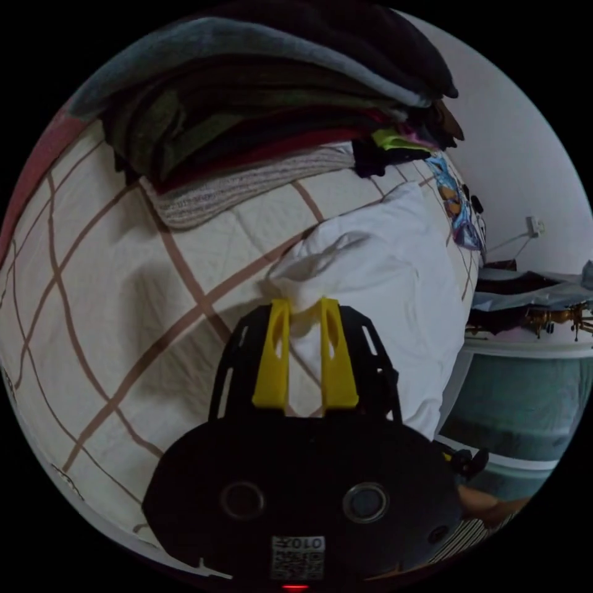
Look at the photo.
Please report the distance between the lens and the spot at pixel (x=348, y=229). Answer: 288 millimetres
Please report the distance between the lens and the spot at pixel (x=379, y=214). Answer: 338 millimetres
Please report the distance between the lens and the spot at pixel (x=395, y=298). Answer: 313 millimetres
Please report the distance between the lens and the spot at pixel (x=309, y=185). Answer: 274 millimetres
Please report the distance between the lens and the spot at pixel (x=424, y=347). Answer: 349 millimetres
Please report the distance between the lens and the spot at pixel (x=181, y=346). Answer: 190 millimetres
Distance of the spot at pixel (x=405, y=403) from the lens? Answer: 320 millimetres
